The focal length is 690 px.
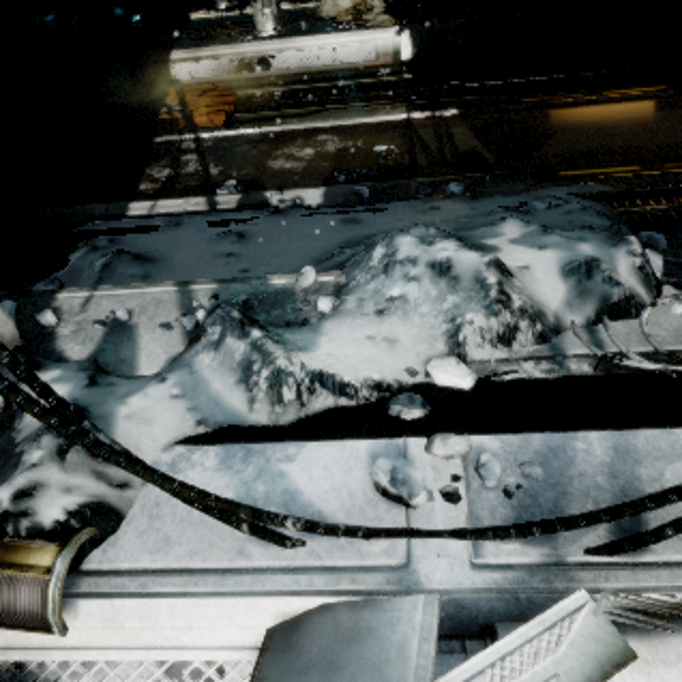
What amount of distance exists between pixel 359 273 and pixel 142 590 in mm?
1760

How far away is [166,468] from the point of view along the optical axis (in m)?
2.66

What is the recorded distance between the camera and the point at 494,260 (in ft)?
9.93

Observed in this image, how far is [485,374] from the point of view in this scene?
2.87 m

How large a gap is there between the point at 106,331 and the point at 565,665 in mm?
2460

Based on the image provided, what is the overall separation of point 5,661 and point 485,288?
217 cm

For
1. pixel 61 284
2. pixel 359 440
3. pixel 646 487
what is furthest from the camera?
pixel 61 284

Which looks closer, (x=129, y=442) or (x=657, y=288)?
(x=129, y=442)

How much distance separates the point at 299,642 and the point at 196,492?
53 centimetres

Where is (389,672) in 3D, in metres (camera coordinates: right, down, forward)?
(0.12, 0.83, 1.93)

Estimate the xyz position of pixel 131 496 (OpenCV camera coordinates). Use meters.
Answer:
(-0.75, 0.53, 2.56)

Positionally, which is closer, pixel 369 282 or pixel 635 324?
pixel 635 324

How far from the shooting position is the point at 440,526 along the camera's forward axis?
2.33 meters

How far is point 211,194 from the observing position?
18.4ft

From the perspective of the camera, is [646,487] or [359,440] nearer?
[646,487]

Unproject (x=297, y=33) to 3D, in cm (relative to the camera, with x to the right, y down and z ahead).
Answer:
(-55, -385, 806)

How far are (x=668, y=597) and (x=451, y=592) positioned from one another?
608 mm

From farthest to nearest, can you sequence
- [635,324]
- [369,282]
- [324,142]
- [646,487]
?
[324,142], [369,282], [635,324], [646,487]

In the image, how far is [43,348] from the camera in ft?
11.0

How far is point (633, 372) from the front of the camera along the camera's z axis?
2.78m

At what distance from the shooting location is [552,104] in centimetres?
634

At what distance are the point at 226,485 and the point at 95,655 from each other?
0.63 meters

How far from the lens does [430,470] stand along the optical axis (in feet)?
8.25
